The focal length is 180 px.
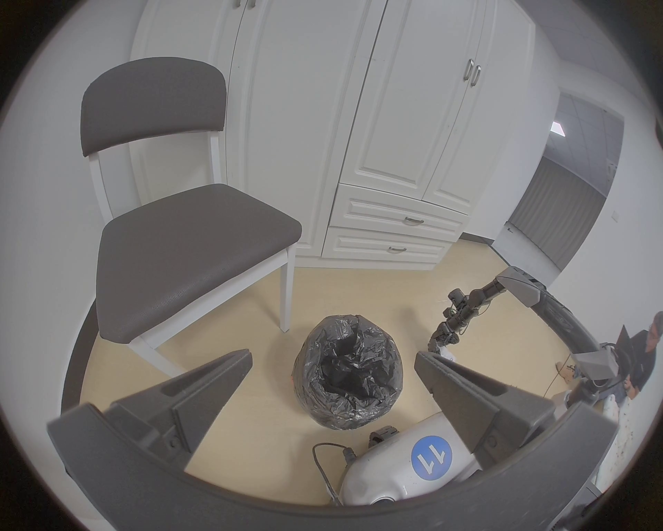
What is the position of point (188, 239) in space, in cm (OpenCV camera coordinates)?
(-24.6, -4.7, 25.7)

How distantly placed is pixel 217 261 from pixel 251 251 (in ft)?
0.19

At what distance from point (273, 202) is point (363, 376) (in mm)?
639

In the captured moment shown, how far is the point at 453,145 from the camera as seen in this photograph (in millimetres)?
563

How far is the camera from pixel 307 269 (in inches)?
35.68

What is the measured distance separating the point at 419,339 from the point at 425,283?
42.6 centimetres

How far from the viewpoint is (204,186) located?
42.6 cm

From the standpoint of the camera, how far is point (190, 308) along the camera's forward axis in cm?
22.6

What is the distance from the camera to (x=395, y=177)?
644 millimetres

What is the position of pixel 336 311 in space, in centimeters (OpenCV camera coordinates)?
(2.2, 19.5, 75.1)

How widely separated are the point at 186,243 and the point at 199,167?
0.43 metres

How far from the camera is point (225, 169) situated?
0.51 m

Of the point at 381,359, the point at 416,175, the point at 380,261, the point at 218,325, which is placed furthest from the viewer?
the point at 380,261

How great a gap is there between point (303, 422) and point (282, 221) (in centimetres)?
55.3

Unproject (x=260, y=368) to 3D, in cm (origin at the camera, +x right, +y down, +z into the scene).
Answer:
(-22.8, 33.2, 51.2)

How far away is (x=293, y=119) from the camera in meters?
0.45

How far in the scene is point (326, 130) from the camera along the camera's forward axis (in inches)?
19.34

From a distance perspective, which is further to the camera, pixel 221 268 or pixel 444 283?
pixel 444 283

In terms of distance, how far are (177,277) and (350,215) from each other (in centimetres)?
64.6

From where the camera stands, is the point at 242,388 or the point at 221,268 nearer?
the point at 221,268

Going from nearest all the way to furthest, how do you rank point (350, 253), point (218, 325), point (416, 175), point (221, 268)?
1. point (221, 268)
2. point (218, 325)
3. point (416, 175)
4. point (350, 253)

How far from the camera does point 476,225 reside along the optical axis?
1.69 meters
